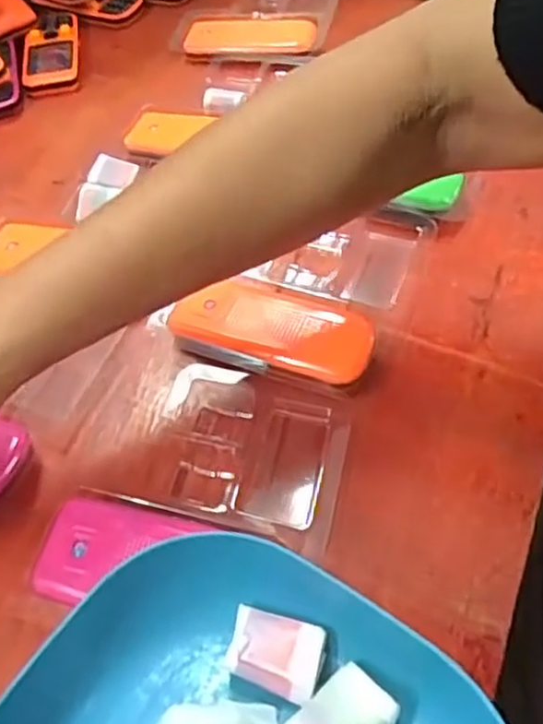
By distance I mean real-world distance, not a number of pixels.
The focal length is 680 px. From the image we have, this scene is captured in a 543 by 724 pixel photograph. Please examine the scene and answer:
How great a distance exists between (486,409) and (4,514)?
23.5cm

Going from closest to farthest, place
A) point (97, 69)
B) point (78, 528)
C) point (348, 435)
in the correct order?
point (78, 528), point (348, 435), point (97, 69)

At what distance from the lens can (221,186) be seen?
0.832 feet

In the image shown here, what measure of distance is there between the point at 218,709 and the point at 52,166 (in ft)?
1.178

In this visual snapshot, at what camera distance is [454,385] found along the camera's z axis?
35.4 centimetres

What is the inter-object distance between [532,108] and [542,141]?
21 mm

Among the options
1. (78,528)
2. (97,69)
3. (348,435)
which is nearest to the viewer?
(78,528)

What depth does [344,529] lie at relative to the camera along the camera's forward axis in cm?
31.9

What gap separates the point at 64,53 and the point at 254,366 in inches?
13.39

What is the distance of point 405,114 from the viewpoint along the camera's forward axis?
26.1 centimetres

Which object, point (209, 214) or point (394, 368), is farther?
point (394, 368)

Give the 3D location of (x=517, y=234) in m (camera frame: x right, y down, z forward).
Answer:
(0.146, -0.077, 0.405)

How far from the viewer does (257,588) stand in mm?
244

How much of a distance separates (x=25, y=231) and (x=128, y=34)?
23.5 centimetres

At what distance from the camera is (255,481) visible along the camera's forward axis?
0.328 metres

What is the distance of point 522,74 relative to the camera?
0.237 meters

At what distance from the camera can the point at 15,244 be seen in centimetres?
39.5

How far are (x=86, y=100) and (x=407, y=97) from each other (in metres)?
0.330

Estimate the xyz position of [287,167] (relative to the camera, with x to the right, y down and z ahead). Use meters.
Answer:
(0.006, -0.076, 0.258)

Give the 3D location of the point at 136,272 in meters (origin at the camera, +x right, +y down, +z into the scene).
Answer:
(-0.052, -0.034, 0.255)

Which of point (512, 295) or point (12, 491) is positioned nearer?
point (12, 491)

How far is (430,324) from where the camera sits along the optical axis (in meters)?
0.375

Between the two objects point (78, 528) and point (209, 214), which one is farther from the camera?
point (78, 528)
